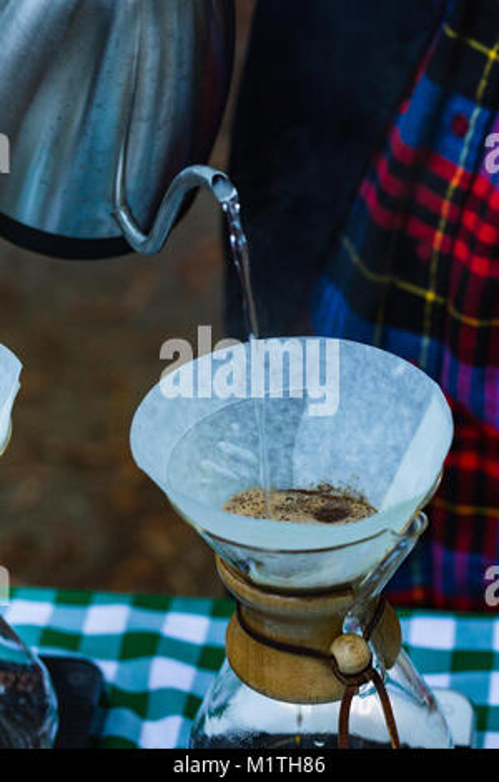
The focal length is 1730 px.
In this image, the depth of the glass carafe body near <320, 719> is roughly 0.863 m.
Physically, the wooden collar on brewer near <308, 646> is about 0.078 m in length.
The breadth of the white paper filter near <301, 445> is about 0.157 m.
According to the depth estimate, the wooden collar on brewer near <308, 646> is 0.817 m from the camera.
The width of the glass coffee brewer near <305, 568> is 0.105 m.
